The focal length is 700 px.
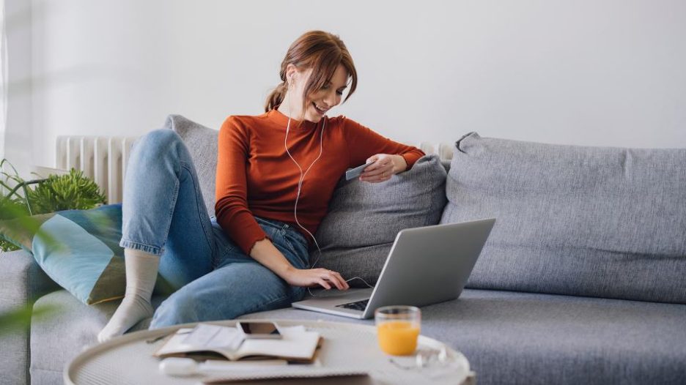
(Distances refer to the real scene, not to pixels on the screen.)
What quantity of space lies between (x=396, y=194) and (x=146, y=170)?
0.72m

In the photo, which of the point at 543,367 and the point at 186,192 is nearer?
the point at 543,367

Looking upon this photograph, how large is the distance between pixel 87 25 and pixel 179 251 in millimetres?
1728

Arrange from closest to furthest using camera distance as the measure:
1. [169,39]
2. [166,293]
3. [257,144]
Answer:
[166,293] → [257,144] → [169,39]

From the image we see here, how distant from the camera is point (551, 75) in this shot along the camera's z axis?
2.32 meters

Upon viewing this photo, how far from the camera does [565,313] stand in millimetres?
1604

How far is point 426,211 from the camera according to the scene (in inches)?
79.9

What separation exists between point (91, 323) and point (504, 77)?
4.96 ft

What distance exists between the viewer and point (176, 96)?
291 centimetres

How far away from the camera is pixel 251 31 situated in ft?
9.05

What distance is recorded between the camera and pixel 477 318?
1.54 m

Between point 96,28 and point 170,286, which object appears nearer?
point 170,286

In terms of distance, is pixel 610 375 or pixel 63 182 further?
pixel 63 182

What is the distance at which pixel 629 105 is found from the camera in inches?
87.7

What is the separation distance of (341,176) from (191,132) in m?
0.52

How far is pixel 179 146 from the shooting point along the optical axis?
169 centimetres

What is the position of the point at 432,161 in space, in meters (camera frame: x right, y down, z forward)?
(0.26, -0.09, 2.05)

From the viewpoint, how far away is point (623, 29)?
2.22m

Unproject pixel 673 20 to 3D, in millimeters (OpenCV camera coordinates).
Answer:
(1020, -530, 2170)

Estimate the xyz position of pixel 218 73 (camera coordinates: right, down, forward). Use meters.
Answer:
(-0.50, -0.48, 2.82)

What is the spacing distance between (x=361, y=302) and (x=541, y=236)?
54 centimetres

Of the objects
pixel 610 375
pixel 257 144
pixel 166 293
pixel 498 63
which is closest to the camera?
pixel 610 375

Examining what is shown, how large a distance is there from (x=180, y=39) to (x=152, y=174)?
1.40 metres
